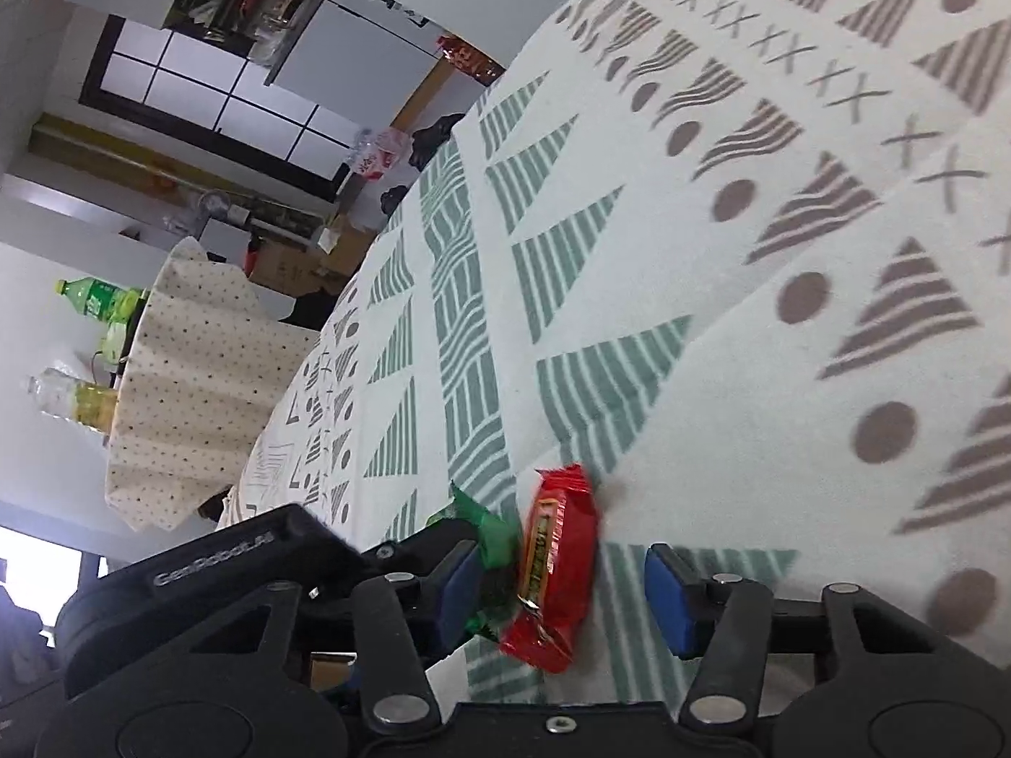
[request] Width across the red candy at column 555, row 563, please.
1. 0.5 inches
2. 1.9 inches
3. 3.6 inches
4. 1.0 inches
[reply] 4
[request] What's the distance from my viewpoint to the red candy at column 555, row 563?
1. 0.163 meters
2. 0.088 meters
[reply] 1
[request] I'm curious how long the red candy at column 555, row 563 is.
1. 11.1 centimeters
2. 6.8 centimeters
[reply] 2
